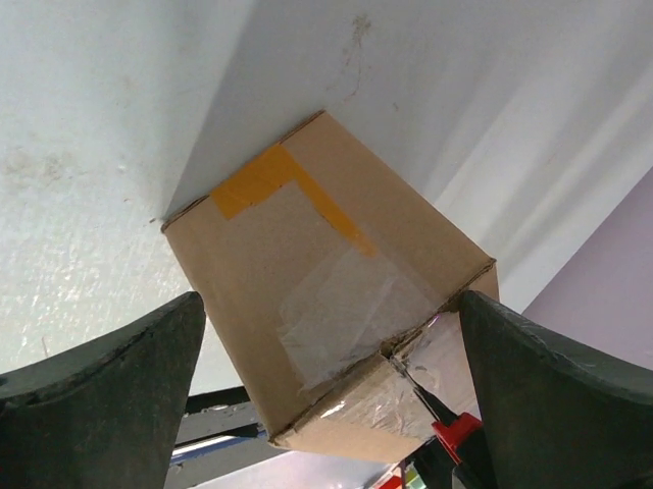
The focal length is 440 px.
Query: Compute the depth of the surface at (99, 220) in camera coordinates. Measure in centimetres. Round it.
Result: Estimated at 19cm.
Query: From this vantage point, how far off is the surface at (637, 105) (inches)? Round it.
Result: About 17in from the camera.
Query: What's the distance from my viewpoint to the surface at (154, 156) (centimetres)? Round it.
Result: The surface at (154, 156) sits about 19cm away.
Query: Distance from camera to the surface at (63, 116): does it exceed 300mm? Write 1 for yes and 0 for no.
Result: 0
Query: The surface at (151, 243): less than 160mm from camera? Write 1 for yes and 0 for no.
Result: 0
